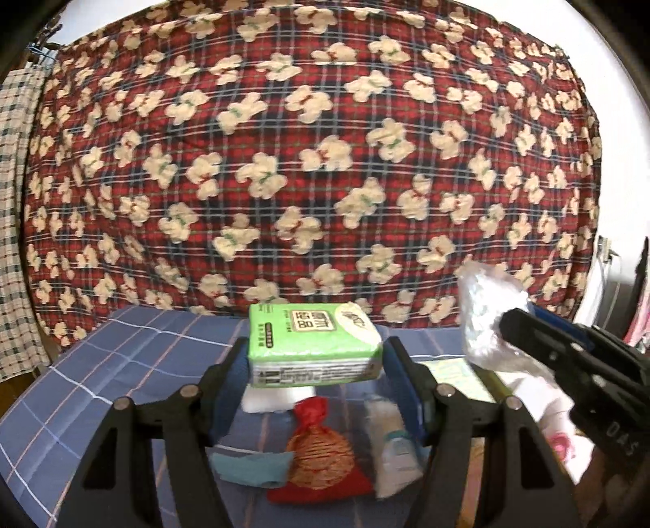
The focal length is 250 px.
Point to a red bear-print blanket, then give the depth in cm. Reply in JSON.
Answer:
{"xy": [325, 163], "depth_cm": 34.5}

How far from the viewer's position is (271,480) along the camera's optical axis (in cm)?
14.1

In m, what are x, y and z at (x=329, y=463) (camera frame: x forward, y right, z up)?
(0.159, 0.009, -0.150)

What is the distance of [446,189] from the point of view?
1.214 feet

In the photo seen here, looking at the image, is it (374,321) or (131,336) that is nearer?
(131,336)

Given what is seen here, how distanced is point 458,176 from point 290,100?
0.311m

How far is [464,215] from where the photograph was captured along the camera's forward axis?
0.387 meters

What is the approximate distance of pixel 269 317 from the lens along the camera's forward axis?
0.127 meters

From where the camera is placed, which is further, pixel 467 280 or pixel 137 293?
pixel 137 293

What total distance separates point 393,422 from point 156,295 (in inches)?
19.55

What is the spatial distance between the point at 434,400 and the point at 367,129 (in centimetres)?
37.7

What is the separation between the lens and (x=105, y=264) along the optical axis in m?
0.423

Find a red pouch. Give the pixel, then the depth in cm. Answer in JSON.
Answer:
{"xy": [317, 451], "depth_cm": 17.0}

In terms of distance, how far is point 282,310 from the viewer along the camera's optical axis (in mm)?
133

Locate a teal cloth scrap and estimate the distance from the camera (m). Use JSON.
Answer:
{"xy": [252, 467], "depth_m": 0.147}

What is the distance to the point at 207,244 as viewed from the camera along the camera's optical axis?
384 millimetres

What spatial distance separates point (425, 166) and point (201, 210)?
1.227 feet

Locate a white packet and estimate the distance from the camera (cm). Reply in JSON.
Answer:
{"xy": [392, 447], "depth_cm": 16.9}

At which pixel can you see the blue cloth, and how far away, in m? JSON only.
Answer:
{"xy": [122, 366], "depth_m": 0.263}

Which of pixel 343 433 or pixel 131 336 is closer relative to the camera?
pixel 343 433

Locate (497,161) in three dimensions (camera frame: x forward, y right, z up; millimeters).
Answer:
(356, 354, 230)

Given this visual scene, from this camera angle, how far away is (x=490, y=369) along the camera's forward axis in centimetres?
11.0

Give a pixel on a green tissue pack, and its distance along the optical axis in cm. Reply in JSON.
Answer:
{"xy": [313, 345], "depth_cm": 11.0}
